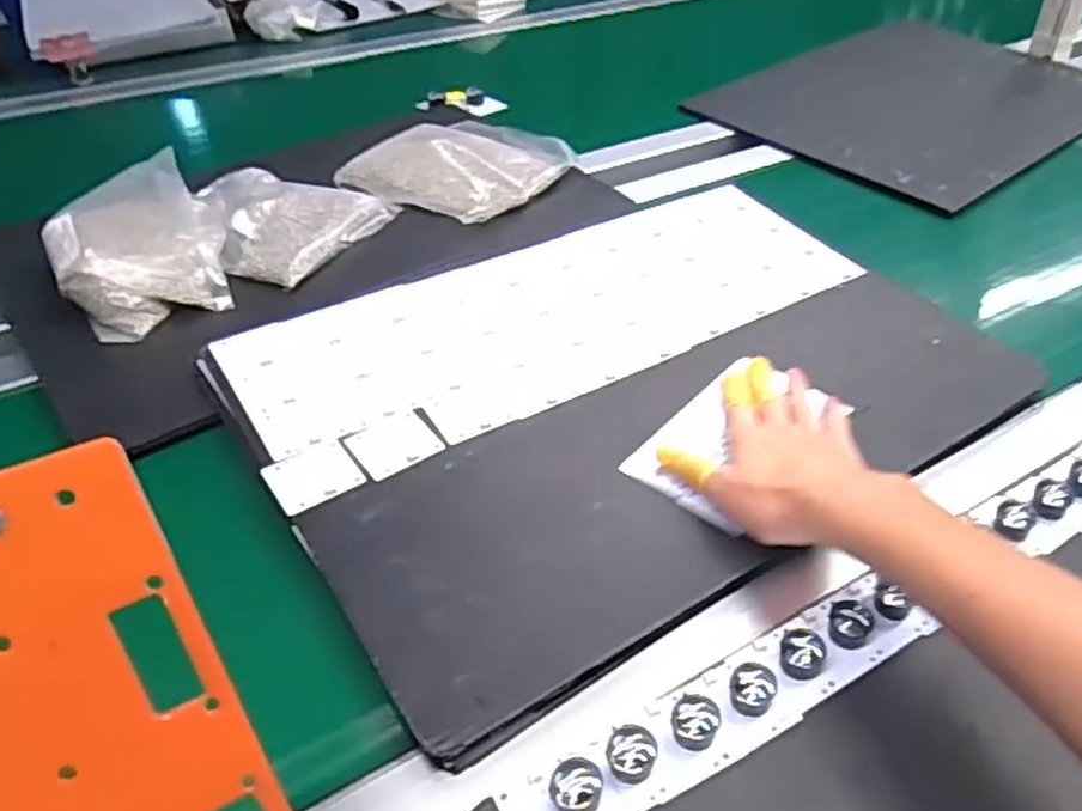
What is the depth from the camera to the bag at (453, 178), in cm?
78.0
